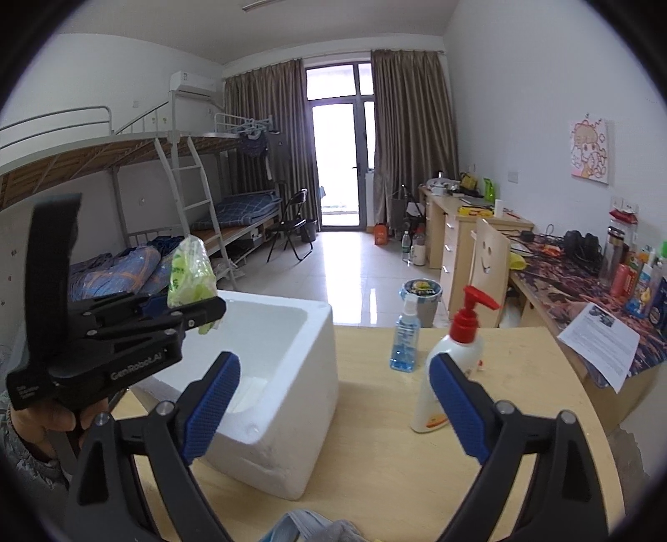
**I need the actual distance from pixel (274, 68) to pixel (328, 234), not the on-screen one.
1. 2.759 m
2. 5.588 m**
1

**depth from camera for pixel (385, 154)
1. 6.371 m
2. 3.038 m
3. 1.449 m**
2

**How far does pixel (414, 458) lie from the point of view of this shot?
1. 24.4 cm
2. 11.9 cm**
1

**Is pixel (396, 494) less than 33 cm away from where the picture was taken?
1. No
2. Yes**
2

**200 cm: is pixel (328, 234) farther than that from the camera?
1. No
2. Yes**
2

